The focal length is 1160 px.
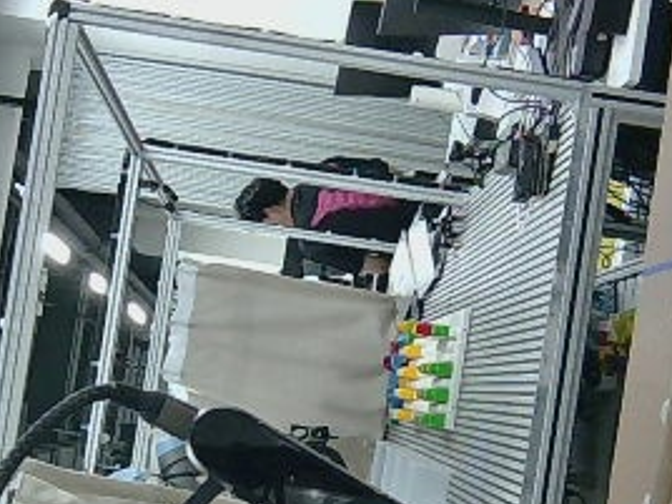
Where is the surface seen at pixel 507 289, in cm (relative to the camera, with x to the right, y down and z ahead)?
(34.6, 7.8, 236.5)

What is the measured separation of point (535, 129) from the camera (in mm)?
2272

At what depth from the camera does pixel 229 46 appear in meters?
2.089

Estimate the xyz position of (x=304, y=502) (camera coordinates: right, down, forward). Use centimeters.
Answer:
(-1.0, 8.0, 36.3)

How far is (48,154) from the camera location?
6.792ft

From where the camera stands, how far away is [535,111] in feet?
7.608

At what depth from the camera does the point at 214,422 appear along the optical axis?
0.361 m

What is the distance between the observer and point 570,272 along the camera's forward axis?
78.26 inches

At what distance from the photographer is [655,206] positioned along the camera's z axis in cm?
142.1

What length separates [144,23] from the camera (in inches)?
80.48

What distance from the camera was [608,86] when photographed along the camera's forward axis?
2015mm
